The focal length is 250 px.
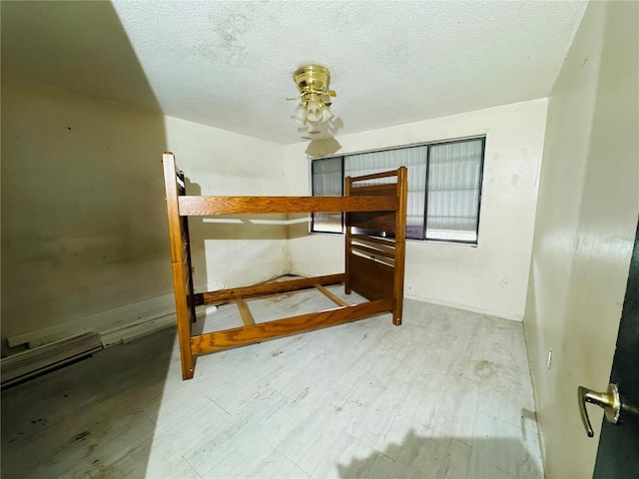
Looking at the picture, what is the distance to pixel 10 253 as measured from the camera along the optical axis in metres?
1.78

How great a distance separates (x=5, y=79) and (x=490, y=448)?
371cm

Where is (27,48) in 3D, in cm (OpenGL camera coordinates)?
(-171, 112, -144)

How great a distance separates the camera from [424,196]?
291cm

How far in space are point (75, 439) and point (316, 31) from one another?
2.47 m

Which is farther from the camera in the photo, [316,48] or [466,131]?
[466,131]

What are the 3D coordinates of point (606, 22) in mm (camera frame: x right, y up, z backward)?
(1034, 782, -886)

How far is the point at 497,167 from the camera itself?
2420 millimetres

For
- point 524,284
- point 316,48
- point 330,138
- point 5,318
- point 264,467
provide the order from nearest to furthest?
point 264,467 < point 316,48 < point 5,318 < point 524,284 < point 330,138

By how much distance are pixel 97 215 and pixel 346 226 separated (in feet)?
7.99

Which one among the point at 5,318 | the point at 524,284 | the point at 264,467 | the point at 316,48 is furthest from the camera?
the point at 524,284

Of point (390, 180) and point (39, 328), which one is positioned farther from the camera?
point (390, 180)

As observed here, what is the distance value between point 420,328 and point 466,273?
0.87m

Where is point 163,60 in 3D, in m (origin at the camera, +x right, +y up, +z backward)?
(-1.00, 1.15, -1.57)

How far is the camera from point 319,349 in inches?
79.3

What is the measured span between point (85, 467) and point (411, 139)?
3516mm

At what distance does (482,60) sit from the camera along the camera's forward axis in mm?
1604

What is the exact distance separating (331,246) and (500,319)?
7.20ft

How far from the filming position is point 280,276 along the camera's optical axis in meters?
4.05

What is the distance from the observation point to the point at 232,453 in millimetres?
1186

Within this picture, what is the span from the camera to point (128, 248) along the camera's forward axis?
234cm

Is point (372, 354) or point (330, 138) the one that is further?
point (330, 138)

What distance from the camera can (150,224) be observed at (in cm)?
246
